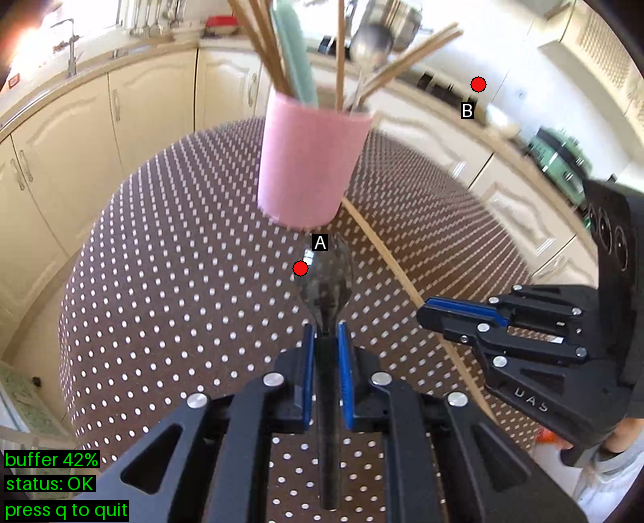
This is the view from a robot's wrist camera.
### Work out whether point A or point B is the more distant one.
point B

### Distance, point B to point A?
49.1 inches

